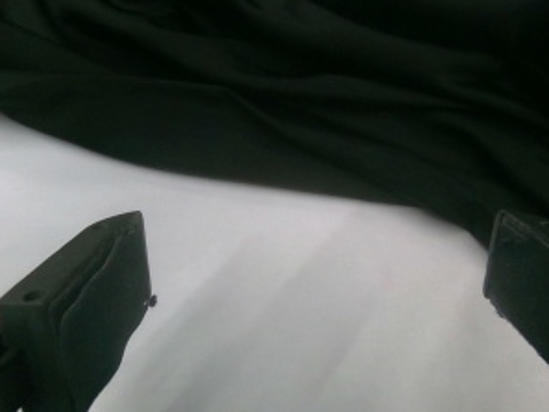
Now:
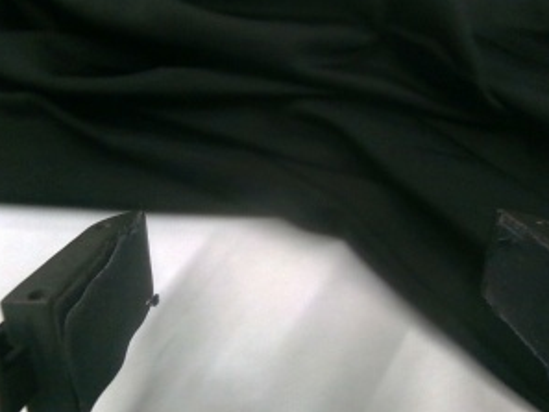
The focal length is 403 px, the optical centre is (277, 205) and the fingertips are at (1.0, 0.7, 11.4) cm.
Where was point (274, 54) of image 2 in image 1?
[418, 73]
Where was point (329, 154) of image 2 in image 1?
[462, 158]
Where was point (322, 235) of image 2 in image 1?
[452, 225]
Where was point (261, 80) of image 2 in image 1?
[404, 94]
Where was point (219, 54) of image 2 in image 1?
[370, 70]
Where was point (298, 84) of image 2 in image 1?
[439, 97]
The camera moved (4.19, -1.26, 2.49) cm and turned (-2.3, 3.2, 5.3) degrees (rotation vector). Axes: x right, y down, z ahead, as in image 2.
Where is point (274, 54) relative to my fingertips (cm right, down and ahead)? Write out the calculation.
In image 1: (418, 73)
Lens distortion: small
With the camera's turn undone = (418, 73) rotated by (2.3, -3.2, -5.3) degrees = (382, 46)
Shift in x = 382 − 274 = 108 px
Pixels from centre = 382 − 277 = 105 px
Depth = (focal length × move right − pixels from centre × move ahead) / shift = (403 × 4.19 − 105 × 2.49) / 108 = (1688.57 − 261.45) / 108 = 1427.12 / 108 = 13.2 cm
Right of the camera = (x − centre x) × depth / focal length = (274 − 277) × 13.2 / 403 = -0.1 cm
Down from the camera = (y − centre y) × depth / focal length = (54 − 205) × 13.2 / 403 = -4.9 cm
Offset = (right, down, depth) − fingertips = (-0.1, -4.9, 13.2) − (1.0, 0.7, 11.4) = (-1.1, -5.6, 1.8) cm
Would the fingertips close on that exact spot? no
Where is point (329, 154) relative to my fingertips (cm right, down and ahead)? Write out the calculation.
In image 1: (462, 158)
Lens distortion: small
With the camera's turn undone = (462, 158) rotated by (2.3, -3.2, -5.3) degrees = (431, 127)
Shift in x = 431 − 329 = 102 px
Pixels from centre = 431 − 277 = 154 px
Depth = (focal length × move right − pixels from centre × move ahead) / shift = (403 × 4.19 − 154 × 2.49) / 102 = (1688.57 − 383.46) / 102 = 1305.11 / 102 = 12.8 cm
Right of the camera = (x − centre x) × depth / focal length = (329 − 277) × 12.8 / 403 = 1.7 cm
Down from the camera = (y − centre y) × depth / focal length = (154 − 205) × 12.8 / 403 = -1.6 cm
Offset = (right, down, depth) − fingertips = (1.7, -1.6, 12.8) − (1.0, 0.7, 11.4) = (0.7, -2.3, 1.4) cm
Would the fingertips close on that exact spot? no
